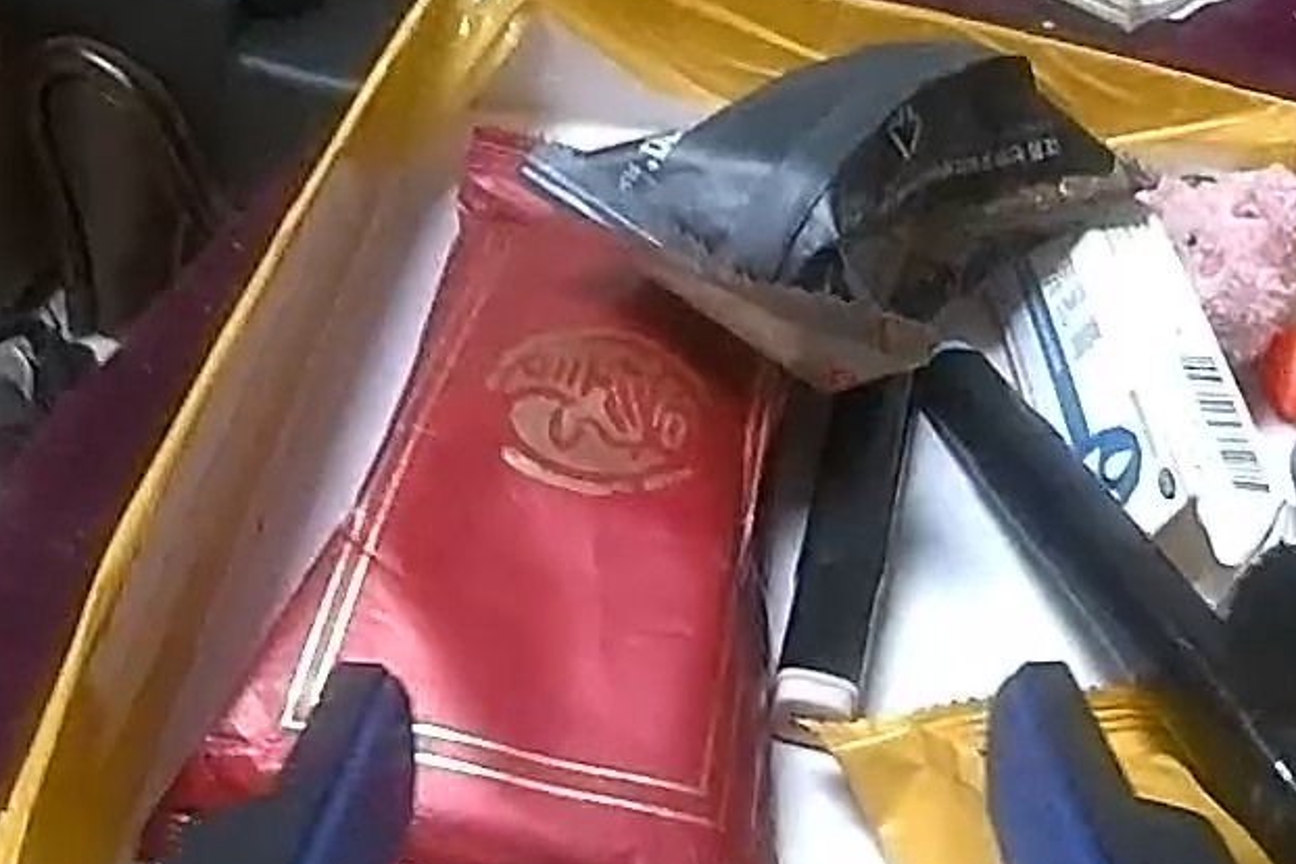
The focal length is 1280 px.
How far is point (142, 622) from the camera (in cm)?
15.6
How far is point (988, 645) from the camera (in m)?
0.21
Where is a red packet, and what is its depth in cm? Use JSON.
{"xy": [537, 560], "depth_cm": 18.0}
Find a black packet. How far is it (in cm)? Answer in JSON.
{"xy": [827, 211], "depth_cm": 20.3}
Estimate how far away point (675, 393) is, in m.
0.21
